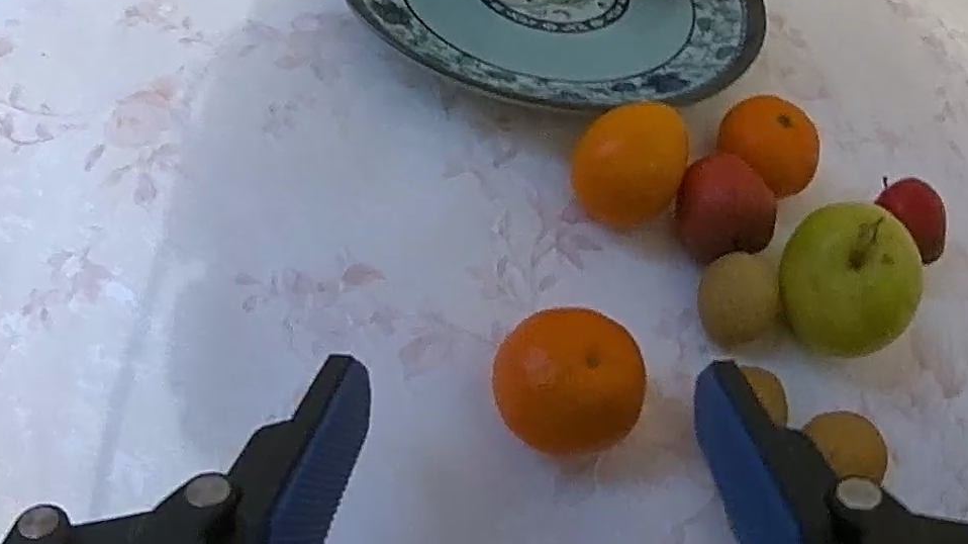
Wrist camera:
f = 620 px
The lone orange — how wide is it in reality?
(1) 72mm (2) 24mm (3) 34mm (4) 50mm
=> (3) 34mm
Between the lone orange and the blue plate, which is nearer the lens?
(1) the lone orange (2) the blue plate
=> (1) the lone orange
